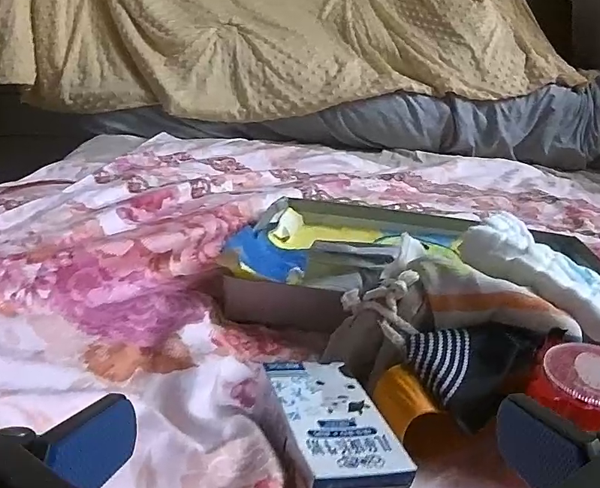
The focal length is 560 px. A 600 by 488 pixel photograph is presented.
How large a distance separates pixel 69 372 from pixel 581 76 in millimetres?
1398

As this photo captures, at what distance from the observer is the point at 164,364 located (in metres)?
0.346

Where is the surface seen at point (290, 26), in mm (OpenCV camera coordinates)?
(-24, -527, 1296)

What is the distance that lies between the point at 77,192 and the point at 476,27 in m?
1.054

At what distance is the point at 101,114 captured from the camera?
47.99 inches

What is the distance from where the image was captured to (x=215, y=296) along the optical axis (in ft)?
1.475

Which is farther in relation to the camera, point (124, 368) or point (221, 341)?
point (221, 341)

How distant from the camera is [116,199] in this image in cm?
69.1

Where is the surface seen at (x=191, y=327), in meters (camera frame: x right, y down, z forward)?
(-0.077, 0.059, 0.394)

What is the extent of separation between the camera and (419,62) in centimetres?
125.0

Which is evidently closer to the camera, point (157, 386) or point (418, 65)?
point (157, 386)

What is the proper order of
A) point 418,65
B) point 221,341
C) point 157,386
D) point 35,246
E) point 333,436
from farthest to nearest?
point 418,65, point 35,246, point 221,341, point 157,386, point 333,436

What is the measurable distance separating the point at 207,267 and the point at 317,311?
0.117m

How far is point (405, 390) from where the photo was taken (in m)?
0.307

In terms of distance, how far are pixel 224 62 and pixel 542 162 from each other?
794mm

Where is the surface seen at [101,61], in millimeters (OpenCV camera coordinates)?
(-470, -431, 1220)

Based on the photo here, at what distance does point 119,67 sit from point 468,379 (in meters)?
1.156

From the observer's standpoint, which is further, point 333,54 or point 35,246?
point 333,54

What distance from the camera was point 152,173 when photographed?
796 millimetres

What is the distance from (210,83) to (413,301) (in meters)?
0.985

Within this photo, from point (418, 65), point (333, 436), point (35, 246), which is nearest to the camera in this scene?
point (333, 436)

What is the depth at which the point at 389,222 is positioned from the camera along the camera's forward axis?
2.148ft

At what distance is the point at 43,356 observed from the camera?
29.1 cm
